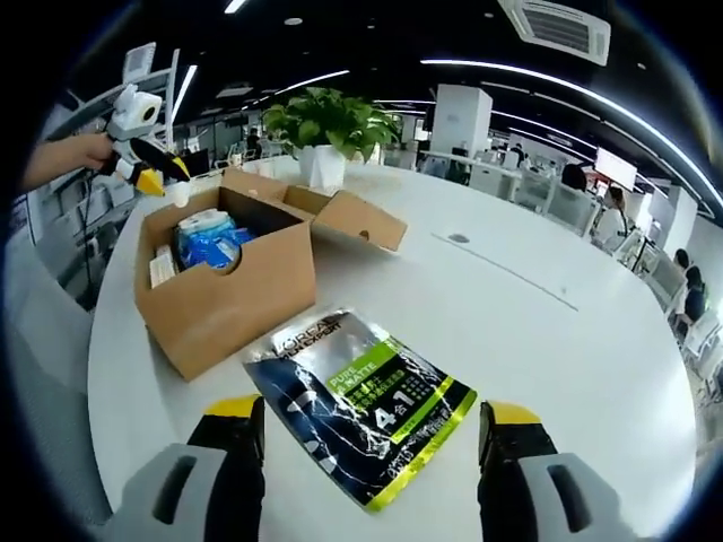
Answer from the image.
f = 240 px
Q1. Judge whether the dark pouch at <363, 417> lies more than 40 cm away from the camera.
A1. no

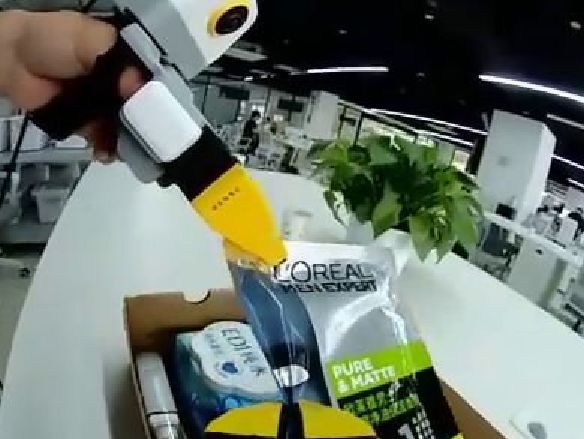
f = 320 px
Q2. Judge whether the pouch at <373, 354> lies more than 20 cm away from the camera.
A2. no

